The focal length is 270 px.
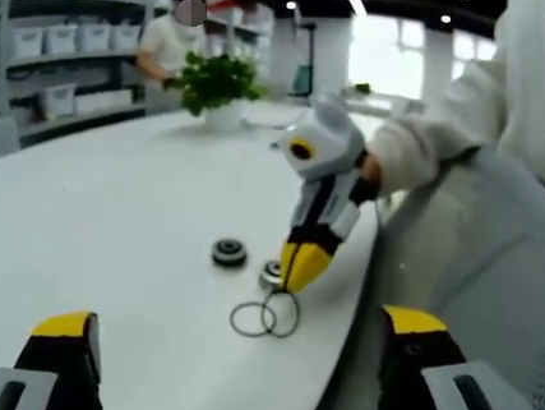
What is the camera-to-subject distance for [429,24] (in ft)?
11.75

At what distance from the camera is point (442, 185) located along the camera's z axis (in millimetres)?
330

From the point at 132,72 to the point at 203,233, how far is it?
118.16 inches

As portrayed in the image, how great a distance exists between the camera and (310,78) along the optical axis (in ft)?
6.96

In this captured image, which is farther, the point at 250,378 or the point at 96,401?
the point at 250,378

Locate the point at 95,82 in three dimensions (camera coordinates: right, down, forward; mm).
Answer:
(-1837, -1292, 2196)

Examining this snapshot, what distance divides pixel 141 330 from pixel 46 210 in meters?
0.34

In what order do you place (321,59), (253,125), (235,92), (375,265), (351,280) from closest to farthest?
(351,280)
(375,265)
(235,92)
(253,125)
(321,59)

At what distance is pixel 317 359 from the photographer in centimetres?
21.1

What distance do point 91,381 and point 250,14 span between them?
471.4 centimetres

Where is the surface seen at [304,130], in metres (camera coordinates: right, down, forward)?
(0.032, -0.070, 0.253)

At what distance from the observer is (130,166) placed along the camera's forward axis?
0.59 meters

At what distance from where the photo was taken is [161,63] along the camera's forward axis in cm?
137.1

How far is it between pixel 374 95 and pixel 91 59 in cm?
443.4

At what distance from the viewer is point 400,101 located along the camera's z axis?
4.20 m

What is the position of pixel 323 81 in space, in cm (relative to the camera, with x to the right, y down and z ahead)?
(103.9, -233.5, 476.5)

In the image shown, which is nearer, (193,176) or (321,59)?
(193,176)

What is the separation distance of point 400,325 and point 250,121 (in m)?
1.17

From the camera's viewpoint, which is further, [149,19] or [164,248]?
[149,19]

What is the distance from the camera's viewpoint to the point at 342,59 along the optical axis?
4506 millimetres

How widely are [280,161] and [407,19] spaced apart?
16.912 feet

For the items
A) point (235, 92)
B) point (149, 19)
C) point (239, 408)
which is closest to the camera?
point (239, 408)

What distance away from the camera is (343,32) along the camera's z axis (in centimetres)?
432.8
